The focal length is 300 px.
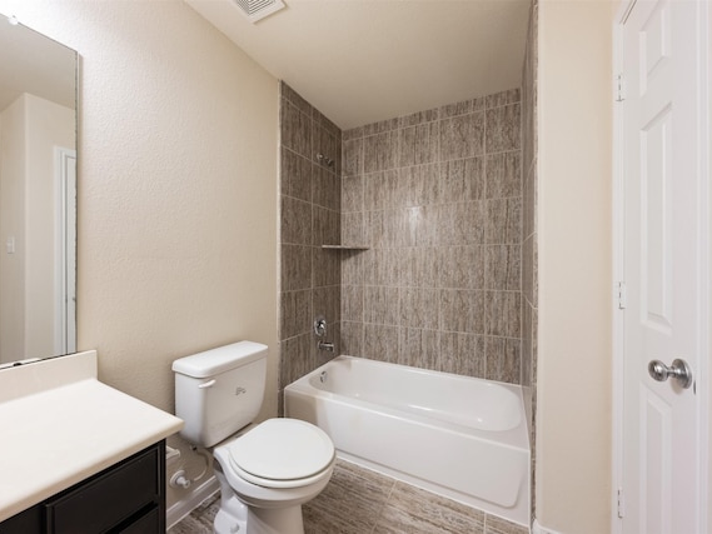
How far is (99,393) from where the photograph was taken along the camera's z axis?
1021 mm

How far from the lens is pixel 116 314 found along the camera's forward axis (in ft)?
3.95

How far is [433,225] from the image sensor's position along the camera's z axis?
7.61 feet

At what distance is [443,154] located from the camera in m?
2.28

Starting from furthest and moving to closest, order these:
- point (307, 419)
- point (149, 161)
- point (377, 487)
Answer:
point (307, 419) → point (377, 487) → point (149, 161)

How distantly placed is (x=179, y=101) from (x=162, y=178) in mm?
382

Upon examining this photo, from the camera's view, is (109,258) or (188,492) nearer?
(109,258)

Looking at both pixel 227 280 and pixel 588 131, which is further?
pixel 227 280

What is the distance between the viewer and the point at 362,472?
172cm

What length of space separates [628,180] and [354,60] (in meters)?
1.55

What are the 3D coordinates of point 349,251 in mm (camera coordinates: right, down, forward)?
(-46, -136, 2675)

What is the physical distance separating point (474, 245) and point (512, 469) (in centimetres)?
139

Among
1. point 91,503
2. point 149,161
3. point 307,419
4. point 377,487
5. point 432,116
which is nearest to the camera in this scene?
point 91,503

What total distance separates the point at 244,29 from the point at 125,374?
173 centimetres

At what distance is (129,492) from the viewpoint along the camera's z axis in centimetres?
73

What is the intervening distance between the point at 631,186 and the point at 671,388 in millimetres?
645

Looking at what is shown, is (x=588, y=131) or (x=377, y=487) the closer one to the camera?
(x=588, y=131)

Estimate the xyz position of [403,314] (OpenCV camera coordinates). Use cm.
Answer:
(40, 40, 245)

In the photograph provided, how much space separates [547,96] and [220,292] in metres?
1.77

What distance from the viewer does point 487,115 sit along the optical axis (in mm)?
2127

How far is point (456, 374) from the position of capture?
2.24m

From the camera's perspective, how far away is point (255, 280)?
182 cm

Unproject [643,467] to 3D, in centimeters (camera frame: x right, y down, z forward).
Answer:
(92, 64, 90)
